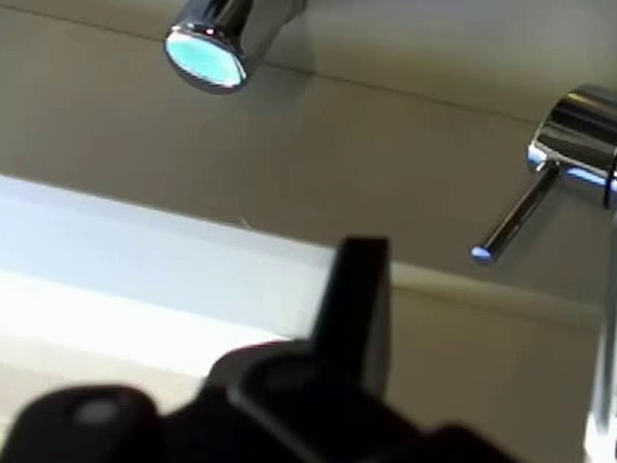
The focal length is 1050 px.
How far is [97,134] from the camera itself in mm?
526

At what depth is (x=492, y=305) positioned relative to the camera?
48.5 centimetres

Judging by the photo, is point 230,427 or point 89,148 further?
point 89,148

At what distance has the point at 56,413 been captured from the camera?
0.370ft

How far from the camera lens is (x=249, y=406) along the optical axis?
0.374 feet

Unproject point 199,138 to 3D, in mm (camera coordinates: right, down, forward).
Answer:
(-52, -45, 525)

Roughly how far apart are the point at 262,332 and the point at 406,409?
12.9 centimetres

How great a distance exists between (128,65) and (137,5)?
1.22 inches

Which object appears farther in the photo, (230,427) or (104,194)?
(104,194)

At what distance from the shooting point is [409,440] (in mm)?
99

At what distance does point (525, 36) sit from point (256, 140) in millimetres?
140

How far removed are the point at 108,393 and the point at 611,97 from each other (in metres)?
0.367

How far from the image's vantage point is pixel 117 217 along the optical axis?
20.35 inches

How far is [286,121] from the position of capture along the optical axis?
529 millimetres

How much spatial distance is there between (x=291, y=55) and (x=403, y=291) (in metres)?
0.136

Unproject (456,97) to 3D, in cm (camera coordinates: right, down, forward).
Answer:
(7.5, -6.8, 52.7)

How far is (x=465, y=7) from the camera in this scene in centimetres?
47.8

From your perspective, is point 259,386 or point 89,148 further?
point 89,148

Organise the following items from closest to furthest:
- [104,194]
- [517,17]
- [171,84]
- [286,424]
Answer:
[286,424] < [517,17] < [104,194] < [171,84]

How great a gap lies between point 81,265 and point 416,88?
0.193 metres

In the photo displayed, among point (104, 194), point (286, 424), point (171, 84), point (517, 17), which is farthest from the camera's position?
point (171, 84)

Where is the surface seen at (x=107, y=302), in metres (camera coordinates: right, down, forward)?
(-0.106, 0.038, 0.596)

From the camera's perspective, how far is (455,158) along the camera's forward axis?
1.687ft
